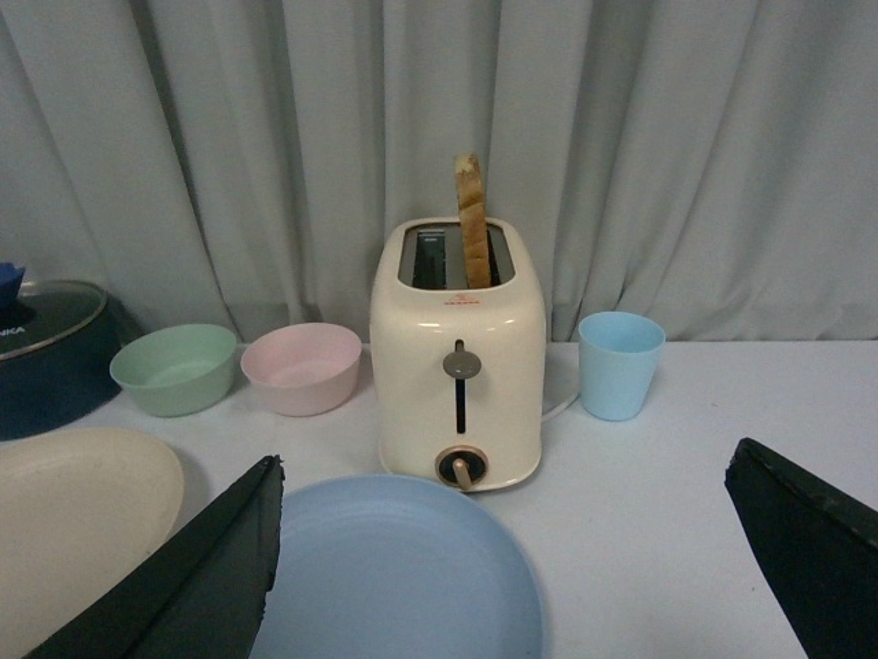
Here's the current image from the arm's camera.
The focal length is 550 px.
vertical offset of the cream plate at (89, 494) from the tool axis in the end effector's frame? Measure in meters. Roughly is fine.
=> down: 0.26 m
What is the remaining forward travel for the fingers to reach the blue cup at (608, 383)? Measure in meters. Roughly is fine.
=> about 0.32 m
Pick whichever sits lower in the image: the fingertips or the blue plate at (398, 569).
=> the blue plate at (398, 569)
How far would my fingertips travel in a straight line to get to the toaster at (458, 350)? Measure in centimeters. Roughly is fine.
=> about 25 cm
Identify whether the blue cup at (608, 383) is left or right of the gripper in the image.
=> right
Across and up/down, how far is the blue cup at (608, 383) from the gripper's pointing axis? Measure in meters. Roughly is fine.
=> right: 0.14 m / down: 0.21 m
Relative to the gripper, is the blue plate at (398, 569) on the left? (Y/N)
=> Y
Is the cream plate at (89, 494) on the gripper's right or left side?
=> left
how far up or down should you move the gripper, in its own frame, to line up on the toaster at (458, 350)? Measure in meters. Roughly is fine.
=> down: 0.11 m
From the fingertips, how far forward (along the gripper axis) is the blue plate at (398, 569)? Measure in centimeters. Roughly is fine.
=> about 17 cm
